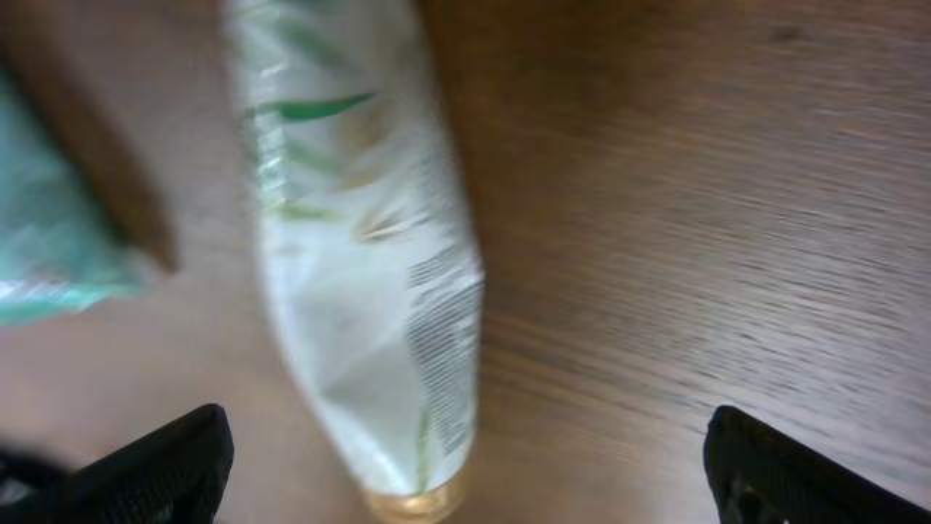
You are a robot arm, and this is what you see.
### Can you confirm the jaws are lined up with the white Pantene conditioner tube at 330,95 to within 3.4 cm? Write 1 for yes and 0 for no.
0

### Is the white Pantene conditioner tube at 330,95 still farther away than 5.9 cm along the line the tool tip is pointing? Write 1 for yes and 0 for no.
0

